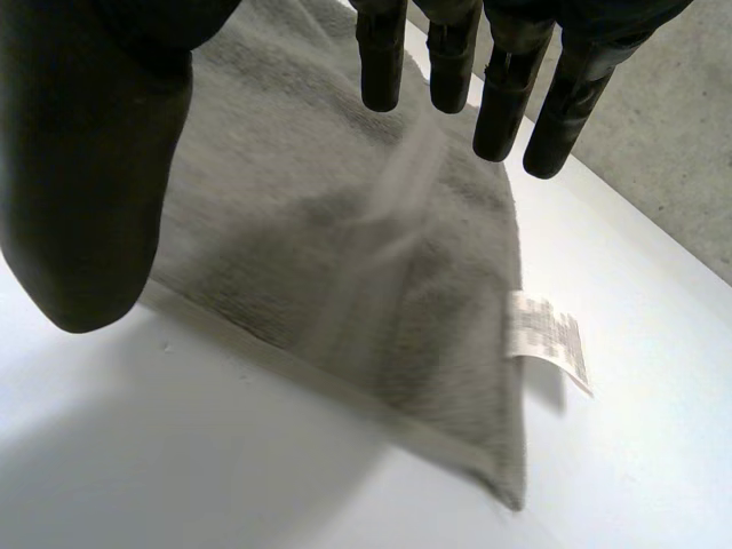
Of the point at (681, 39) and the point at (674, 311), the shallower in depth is the point at (674, 311).
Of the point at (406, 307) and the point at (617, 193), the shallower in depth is the point at (406, 307).
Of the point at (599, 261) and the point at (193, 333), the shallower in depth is the point at (193, 333).
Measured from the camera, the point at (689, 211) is 55.4 centimeters away.
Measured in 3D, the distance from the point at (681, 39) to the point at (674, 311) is 33.8 centimeters.
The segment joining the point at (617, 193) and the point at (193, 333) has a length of 59.9 centimeters.
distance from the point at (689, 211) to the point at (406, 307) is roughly 52.6 centimeters
